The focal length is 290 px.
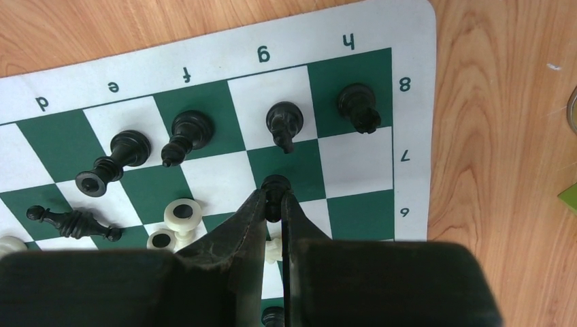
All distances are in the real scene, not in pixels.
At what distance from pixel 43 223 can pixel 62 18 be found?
12.2 centimetres

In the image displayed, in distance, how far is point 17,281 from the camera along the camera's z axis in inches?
1.24

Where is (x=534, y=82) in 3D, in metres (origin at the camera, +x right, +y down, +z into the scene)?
(0.115, -0.037, 0.134)

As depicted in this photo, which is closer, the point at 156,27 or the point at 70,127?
the point at 156,27

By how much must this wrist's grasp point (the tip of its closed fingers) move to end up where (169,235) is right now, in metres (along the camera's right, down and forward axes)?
(-0.063, 0.026, 0.024)

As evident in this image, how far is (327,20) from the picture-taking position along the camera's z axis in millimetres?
122

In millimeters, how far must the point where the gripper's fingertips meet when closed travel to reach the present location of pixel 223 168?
32

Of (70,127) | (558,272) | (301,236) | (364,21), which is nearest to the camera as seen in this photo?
(301,236)

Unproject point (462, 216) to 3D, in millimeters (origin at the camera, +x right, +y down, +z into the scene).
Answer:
(104, 32, 171)

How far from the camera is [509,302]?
0.673 feet

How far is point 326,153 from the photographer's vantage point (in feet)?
0.495

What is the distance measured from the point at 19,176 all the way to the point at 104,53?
9.2 cm

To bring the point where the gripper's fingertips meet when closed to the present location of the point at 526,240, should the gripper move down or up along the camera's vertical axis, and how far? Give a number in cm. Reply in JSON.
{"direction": "down", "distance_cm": 3.1}

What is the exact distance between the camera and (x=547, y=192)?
0.531ft

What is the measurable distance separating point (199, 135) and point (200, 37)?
43mm

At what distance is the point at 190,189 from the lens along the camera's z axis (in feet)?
0.533

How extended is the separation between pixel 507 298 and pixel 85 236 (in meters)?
0.278

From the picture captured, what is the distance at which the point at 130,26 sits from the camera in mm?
125

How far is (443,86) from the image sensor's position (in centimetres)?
13.6

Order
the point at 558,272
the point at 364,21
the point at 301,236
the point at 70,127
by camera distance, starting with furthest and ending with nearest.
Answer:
1. the point at 558,272
2. the point at 70,127
3. the point at 364,21
4. the point at 301,236

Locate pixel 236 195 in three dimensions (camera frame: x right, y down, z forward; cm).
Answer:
(-2.8, 1.9, 16.4)

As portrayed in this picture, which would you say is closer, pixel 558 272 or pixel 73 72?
pixel 73 72

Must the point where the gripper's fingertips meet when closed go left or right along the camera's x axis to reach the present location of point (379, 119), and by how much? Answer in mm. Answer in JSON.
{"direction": "right", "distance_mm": 42}

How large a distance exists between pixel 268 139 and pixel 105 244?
128 mm

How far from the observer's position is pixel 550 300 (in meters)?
0.204

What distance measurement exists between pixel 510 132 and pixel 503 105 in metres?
0.016
